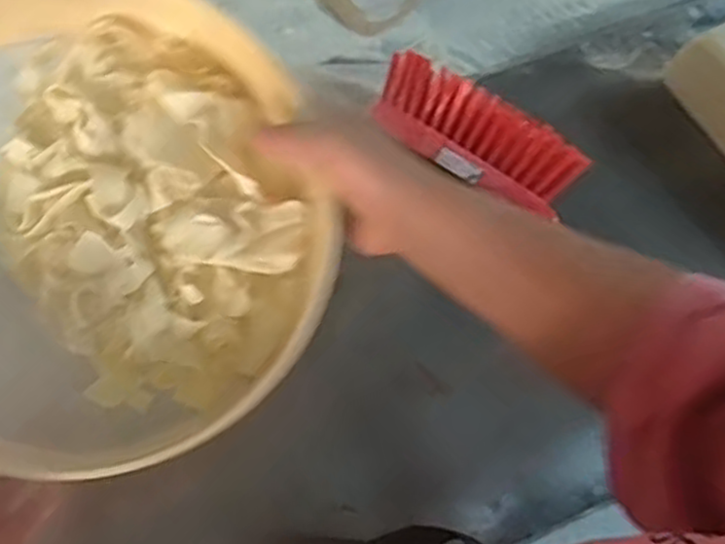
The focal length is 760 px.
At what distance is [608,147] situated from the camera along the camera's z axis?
0.745 m

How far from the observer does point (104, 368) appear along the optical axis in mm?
436

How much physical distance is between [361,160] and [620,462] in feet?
0.675

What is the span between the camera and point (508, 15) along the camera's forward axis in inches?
30.95

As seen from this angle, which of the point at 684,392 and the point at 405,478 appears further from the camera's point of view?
the point at 405,478

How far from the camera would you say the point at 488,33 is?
30.49 inches

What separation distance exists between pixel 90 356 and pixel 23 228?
0.291 feet

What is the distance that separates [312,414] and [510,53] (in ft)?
1.309

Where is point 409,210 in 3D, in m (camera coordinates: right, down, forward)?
(0.023, -0.034, 0.432)

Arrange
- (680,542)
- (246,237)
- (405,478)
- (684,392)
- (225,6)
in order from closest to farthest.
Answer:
(680,542), (684,392), (246,237), (405,478), (225,6)

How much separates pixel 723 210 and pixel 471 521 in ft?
1.174

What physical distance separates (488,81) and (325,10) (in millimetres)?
167

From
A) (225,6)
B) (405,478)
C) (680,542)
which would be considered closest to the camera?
(680,542)

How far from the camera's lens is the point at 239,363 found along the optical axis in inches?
18.02

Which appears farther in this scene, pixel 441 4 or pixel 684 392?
pixel 441 4

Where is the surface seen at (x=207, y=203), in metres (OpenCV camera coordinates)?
(-0.094, -0.041, 0.449)

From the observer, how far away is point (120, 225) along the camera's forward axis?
43.5 cm

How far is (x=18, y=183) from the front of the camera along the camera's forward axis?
436 millimetres

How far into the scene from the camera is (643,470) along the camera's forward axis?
0.418 m

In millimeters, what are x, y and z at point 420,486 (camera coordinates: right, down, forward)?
(39, 162, 608)

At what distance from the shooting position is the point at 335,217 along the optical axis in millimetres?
445

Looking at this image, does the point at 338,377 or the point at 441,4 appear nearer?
the point at 338,377

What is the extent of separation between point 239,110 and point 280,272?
11.0cm
